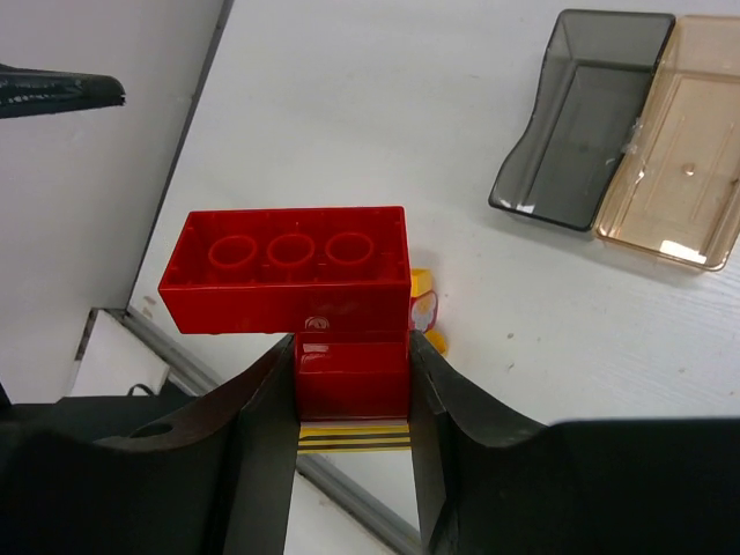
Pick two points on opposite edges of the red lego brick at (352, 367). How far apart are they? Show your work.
Real size: about 2.4 cm
Endpoints: (352, 335), (353, 419)
Size in pixels = sqrt((353 - 352)^2 + (419 - 335)^2) = 84 px
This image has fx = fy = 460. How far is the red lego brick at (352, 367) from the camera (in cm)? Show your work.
Distance from the camera = focal length * real size / size in pixels = 460 * 2.4 / 84 = 13.1 cm
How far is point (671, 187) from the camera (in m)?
0.353
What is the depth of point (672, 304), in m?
0.347
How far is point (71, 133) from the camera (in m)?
0.615
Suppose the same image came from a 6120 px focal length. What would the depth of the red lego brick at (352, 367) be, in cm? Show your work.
Distance from the camera = focal length * real size / size in pixels = 6120 * 2.4 / 84 = 174.9 cm
